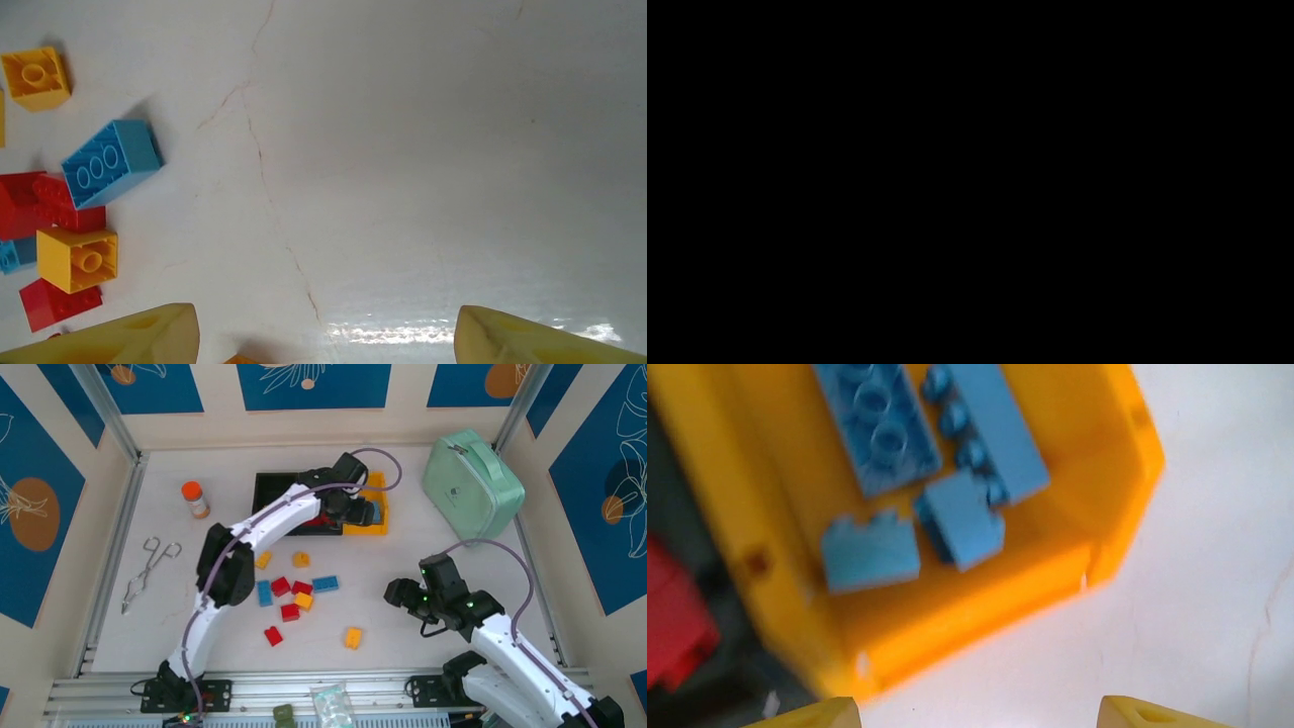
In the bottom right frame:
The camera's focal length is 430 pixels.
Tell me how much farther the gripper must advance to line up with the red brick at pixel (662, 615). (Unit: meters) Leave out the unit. 0.040
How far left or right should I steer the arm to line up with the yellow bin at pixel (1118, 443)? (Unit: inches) right by 1.7
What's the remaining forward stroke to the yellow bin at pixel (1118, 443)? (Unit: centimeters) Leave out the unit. 6.8
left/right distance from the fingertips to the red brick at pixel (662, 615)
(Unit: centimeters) left by 9.7
